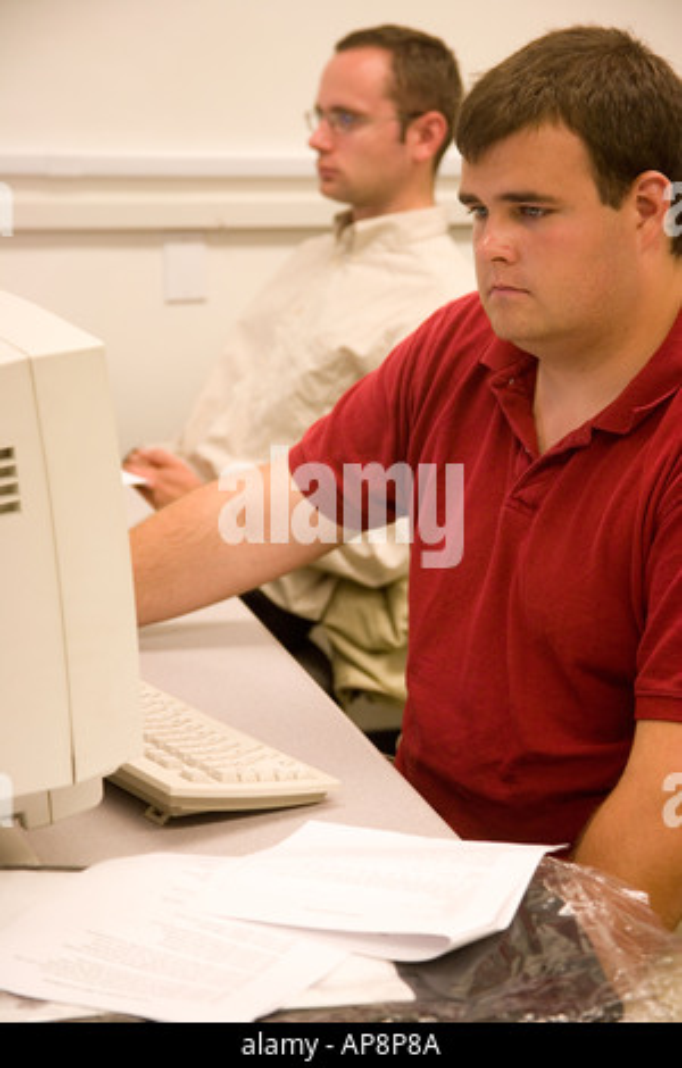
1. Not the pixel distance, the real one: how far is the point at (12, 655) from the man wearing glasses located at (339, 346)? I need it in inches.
I'd say 54.1 inches.
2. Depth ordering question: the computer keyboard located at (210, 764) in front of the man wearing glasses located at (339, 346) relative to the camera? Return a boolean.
true
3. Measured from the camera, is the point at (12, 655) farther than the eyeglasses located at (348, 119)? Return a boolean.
false
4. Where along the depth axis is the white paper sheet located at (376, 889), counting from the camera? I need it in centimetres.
Maybe 168.6 centimetres.
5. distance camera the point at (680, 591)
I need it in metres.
The depth is 1.905 metres.
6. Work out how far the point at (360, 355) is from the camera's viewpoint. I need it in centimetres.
295.0 centimetres, roughly.
